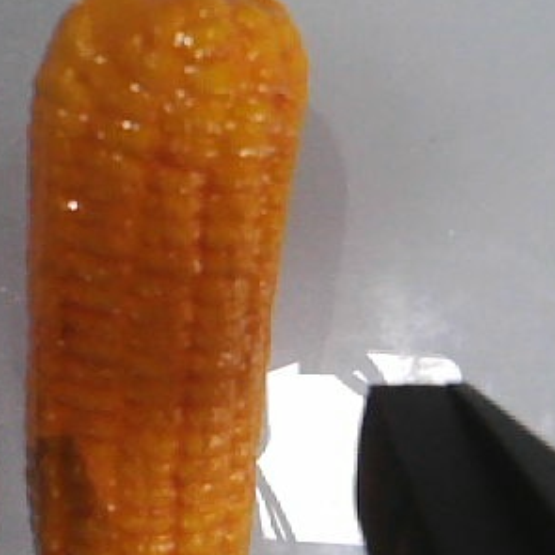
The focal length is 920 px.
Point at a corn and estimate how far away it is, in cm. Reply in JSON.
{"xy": [164, 307], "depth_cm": 14.1}
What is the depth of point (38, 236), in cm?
14.6
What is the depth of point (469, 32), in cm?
17.8
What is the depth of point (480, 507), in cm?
9.1
